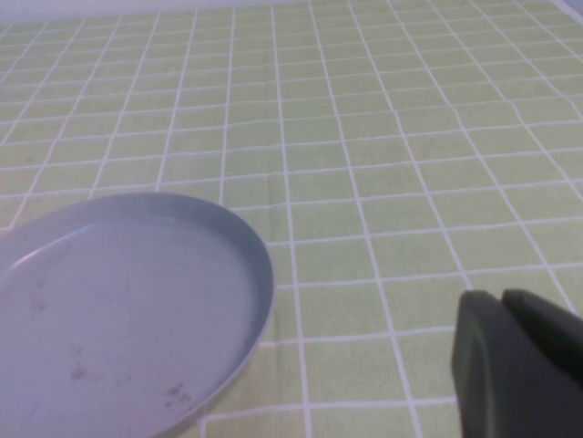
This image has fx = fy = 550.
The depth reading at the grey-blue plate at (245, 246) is 35.0cm.
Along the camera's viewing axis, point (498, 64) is 55.9cm out.
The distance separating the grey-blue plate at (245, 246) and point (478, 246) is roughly 15.1cm.
